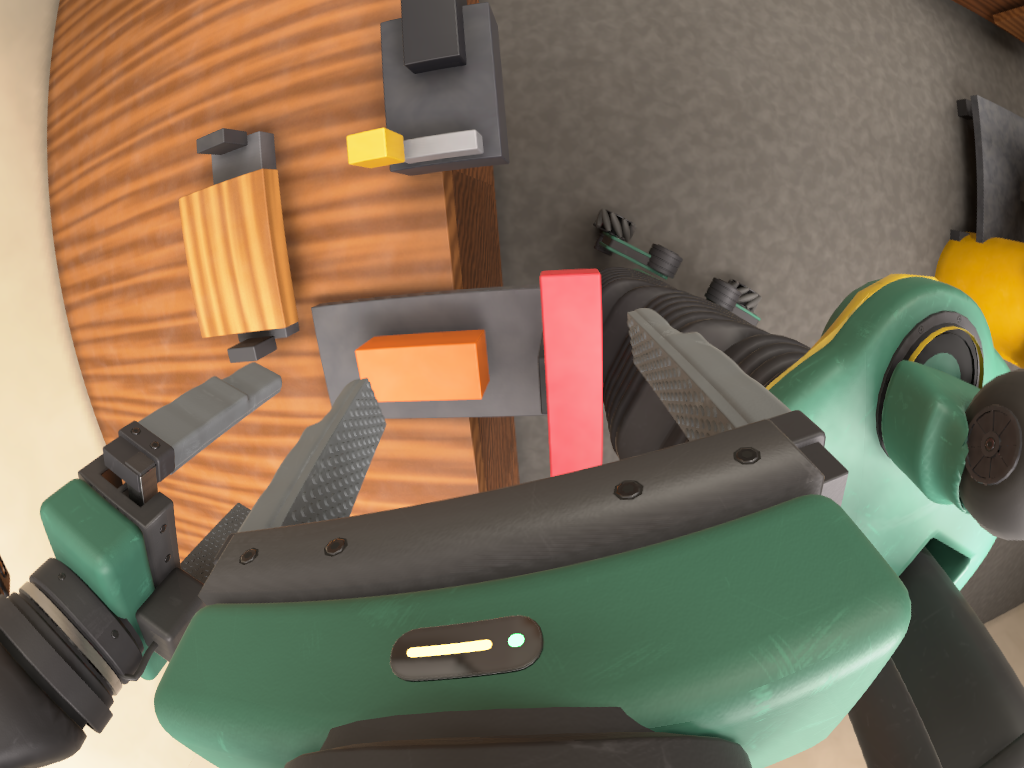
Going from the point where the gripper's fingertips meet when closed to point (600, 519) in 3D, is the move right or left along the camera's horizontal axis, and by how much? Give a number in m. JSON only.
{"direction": "right", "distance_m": 0.018}

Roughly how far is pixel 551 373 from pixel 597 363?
0.038 m

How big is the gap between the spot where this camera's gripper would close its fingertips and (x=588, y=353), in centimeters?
18.2

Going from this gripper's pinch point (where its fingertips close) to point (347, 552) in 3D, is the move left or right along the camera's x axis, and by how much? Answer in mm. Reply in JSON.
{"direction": "left", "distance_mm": 23}

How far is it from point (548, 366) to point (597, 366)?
0.040 metres

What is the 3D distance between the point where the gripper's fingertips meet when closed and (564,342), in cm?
17.6

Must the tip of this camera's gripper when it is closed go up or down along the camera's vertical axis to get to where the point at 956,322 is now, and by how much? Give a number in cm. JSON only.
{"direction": "up", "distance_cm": 4.1}

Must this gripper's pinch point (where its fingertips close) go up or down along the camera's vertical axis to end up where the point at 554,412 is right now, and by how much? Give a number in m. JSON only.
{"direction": "down", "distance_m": 0.030}

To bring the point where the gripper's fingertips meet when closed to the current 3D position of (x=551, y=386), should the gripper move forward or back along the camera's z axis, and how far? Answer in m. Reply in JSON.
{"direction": "forward", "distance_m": 0.183}

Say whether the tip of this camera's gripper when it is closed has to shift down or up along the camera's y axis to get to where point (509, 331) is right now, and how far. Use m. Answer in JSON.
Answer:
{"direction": "up", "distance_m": 0.056}

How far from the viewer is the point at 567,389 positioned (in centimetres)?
36.8

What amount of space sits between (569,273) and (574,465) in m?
0.168

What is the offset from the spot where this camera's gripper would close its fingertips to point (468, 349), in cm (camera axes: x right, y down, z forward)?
(-4.1, -3.0, 28.1)

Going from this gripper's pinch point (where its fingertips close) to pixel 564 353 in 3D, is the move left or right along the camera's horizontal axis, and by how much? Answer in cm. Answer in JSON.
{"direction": "right", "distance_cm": 4.6}

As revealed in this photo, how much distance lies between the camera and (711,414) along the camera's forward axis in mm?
103

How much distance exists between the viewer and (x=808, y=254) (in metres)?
1.240

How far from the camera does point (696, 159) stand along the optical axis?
118.8cm

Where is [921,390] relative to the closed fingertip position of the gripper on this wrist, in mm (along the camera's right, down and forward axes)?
(271, 10, 23)

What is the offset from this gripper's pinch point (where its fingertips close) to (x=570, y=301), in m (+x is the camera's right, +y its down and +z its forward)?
(0.050, -0.058, 0.156)

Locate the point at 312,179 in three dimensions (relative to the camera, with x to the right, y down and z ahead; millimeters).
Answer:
(-257, -263, 501)
